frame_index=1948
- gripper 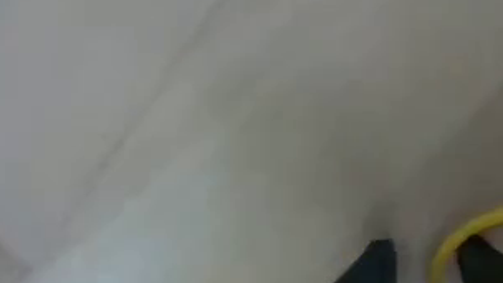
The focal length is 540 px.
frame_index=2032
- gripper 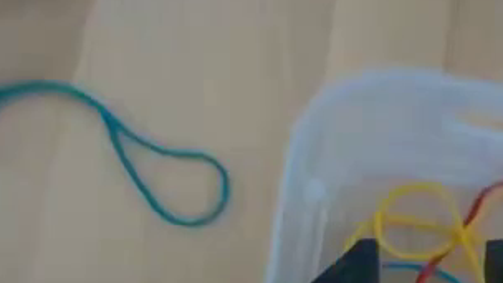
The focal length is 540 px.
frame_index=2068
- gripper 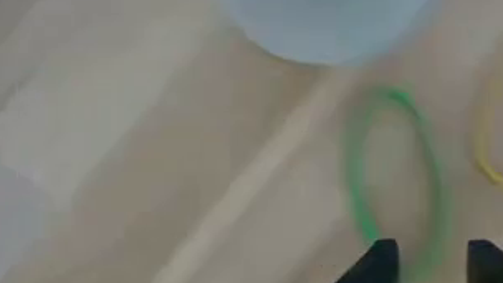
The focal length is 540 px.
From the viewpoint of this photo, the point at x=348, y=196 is 206 mm away.
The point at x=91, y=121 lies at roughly 234 mm from the camera.
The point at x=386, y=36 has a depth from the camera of 201 mm.
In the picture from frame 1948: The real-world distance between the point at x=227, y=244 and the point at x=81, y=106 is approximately 36 mm.
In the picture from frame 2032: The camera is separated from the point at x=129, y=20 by 223 mm.
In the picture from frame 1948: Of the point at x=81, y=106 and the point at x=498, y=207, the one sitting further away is the point at x=81, y=106.
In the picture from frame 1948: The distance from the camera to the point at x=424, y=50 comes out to 81 mm.
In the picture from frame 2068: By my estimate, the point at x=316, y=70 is 217 mm from the camera.
